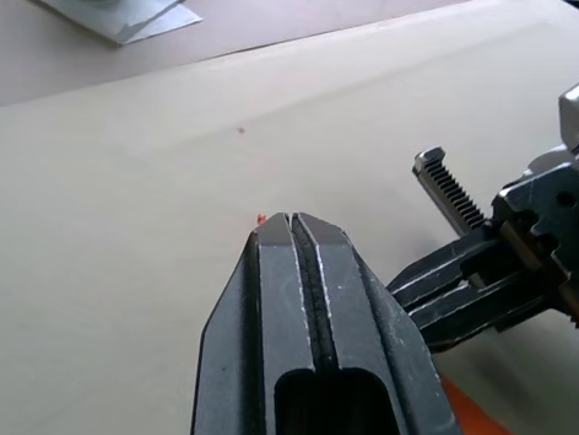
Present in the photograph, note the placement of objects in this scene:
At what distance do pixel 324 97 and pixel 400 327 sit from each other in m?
0.258

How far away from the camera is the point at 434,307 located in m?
0.170

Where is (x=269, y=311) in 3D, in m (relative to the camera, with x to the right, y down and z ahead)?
(-0.003, 0.012, 0.065)

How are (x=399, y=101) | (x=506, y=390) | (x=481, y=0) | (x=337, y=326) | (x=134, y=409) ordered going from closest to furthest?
1. (x=337, y=326)
2. (x=134, y=409)
3. (x=506, y=390)
4. (x=399, y=101)
5. (x=481, y=0)

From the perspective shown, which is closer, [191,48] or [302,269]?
[302,269]

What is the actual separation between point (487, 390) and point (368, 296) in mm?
153

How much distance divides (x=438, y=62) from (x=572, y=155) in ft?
0.799

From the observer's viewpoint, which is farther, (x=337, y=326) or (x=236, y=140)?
(x=236, y=140)

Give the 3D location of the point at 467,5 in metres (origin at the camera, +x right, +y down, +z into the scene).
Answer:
(0.189, -0.224, 0.514)

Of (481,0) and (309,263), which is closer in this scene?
(309,263)

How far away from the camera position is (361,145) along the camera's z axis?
0.945 feet

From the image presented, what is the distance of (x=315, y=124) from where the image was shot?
28.8 cm

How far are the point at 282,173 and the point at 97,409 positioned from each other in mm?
142

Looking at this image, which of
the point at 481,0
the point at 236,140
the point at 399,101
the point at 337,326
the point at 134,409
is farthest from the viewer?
the point at 481,0

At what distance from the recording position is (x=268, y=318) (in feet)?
0.210

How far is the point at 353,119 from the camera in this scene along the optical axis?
304 mm

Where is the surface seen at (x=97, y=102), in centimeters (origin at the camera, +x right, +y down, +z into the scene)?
(-9.8, -5.9, 23.9)

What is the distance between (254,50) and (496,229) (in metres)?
0.210

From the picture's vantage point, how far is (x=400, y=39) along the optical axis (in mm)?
403

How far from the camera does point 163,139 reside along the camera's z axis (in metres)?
0.237

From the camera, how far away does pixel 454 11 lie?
19.15 inches

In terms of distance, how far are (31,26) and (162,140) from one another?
0.373ft

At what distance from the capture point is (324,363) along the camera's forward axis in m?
0.061
